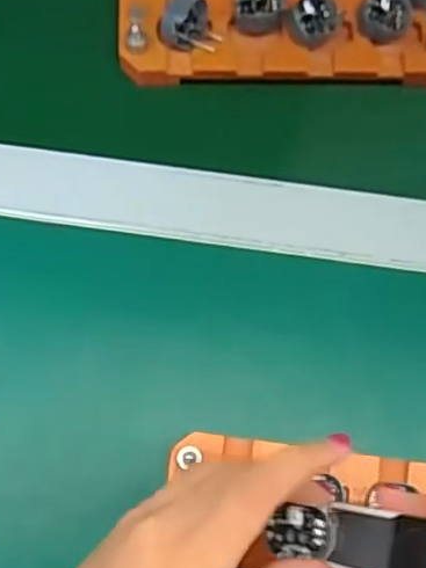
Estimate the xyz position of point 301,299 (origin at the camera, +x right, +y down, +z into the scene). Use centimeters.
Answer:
(4.8, 1.0, 40.1)

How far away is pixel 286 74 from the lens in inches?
17.39

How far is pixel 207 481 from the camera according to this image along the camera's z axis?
0.838ft

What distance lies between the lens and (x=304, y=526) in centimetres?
29.1

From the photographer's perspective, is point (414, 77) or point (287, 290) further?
point (414, 77)

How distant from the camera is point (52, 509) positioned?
0.364 metres

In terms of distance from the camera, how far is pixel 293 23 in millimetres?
433

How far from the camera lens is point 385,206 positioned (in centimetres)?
43.1

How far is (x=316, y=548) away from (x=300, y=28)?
28.7 centimetres

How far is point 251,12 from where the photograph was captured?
0.436 m

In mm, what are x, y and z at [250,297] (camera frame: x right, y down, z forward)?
(21, 9, 403)

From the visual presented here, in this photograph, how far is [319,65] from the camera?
44.3 cm

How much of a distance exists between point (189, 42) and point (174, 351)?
177mm

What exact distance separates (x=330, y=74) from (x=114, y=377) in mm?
213

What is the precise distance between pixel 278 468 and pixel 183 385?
0.498 feet

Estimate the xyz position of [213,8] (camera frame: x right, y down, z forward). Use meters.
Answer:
(0.000, -0.155, 0.453)

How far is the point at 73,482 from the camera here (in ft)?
1.212

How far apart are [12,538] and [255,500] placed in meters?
0.176

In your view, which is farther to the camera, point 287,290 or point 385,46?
point 385,46

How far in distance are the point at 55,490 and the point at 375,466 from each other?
16.8 centimetres
